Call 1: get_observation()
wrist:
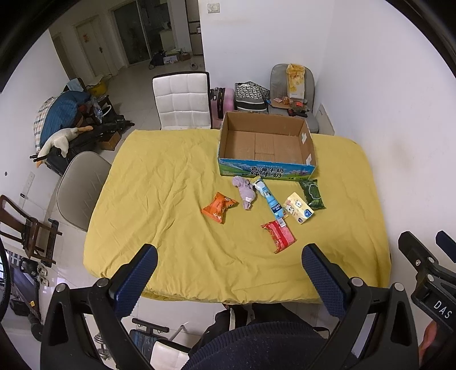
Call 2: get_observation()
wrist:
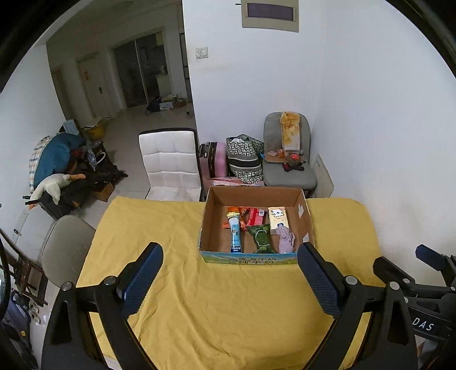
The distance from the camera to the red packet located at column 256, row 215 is 61 cm.
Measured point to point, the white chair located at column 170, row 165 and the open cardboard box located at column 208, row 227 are 63 cm apart.
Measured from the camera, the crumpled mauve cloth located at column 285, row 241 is 50 cm away.
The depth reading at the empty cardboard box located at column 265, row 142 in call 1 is 69 cm.
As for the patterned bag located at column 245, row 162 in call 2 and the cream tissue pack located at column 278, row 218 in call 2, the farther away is the patterned bag.
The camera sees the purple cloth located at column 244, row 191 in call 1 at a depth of 55 cm.
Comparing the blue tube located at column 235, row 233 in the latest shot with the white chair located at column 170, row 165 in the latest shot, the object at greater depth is the white chair.
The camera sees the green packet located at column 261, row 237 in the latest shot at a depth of 52 cm.
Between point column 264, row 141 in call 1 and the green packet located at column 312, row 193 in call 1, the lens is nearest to the green packet located at column 312, row 193 in call 1.
